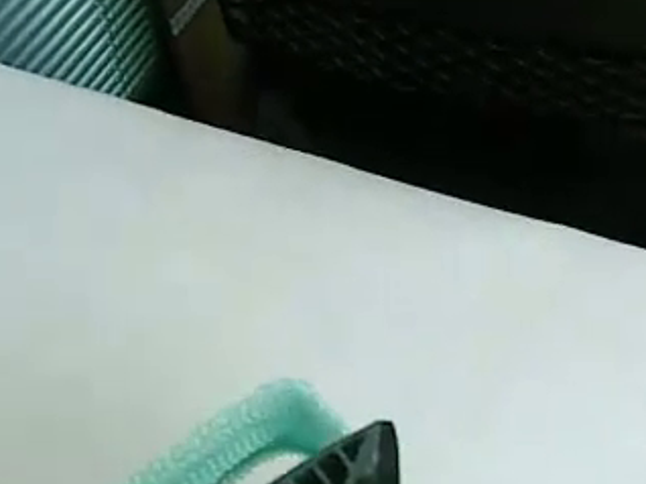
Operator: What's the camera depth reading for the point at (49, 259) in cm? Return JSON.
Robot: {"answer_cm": 42.8}
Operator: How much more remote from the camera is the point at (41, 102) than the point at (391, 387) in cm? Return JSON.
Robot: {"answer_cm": 9.7}
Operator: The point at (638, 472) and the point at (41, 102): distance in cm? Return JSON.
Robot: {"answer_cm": 33.2}
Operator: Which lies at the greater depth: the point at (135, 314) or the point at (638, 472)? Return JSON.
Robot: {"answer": "point at (135, 314)"}
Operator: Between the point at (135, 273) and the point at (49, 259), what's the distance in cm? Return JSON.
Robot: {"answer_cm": 3.9}
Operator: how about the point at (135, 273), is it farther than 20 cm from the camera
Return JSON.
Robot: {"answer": true}
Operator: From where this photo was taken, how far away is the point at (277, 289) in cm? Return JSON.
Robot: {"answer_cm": 41.2}
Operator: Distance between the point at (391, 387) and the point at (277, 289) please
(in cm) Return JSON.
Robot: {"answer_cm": 6.9}
